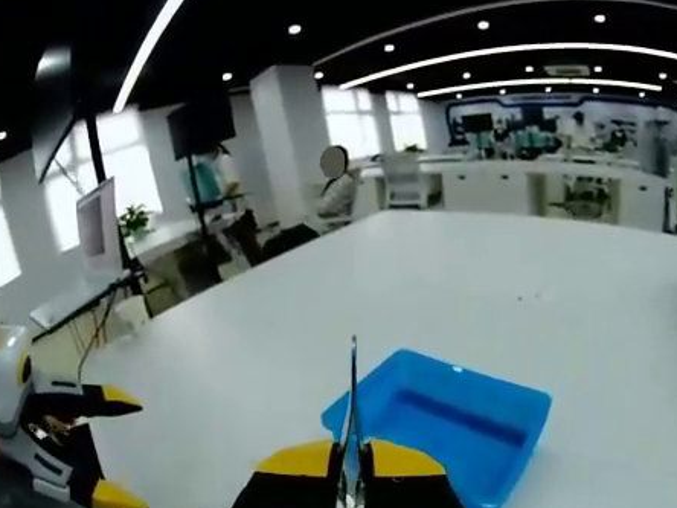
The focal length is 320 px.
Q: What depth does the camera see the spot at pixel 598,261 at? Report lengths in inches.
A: ~20.0 in
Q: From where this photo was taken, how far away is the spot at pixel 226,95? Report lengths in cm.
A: ~168.2 cm
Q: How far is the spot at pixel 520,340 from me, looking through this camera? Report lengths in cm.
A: ~35.7 cm
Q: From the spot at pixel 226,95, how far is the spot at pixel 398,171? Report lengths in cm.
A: ~186.1 cm
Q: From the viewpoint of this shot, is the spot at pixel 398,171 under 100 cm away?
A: no
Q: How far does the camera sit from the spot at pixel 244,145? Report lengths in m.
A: ~4.775 m
